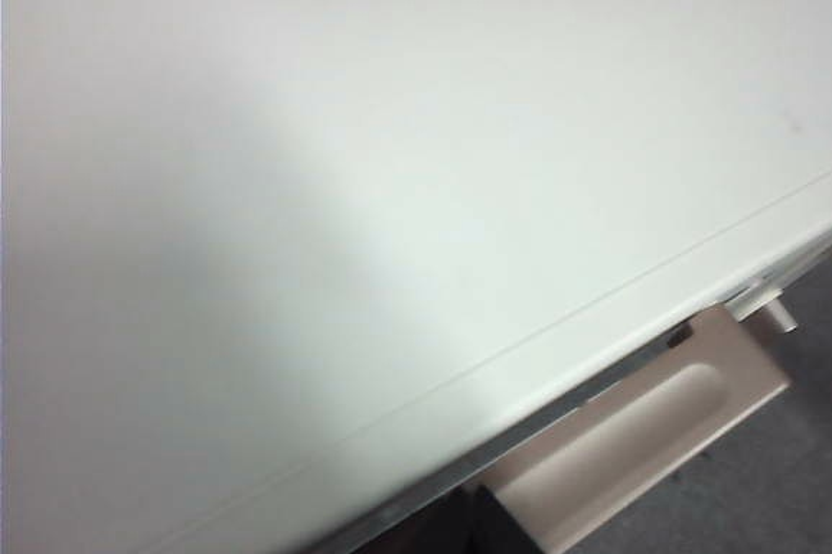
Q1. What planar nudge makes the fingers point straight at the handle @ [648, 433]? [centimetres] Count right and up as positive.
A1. [3.7, 0.4]

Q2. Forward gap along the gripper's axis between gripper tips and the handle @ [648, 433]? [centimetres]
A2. 2.1

